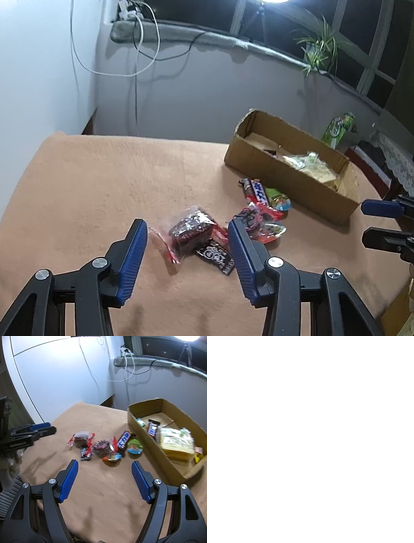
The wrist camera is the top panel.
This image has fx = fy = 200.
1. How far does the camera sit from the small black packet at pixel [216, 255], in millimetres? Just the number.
210
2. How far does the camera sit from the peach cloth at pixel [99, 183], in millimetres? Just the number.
250
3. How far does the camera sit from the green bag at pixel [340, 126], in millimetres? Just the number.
871
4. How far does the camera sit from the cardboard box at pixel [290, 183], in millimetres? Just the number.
305
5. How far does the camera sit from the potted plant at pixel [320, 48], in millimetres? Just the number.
641
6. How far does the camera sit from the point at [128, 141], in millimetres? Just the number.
333
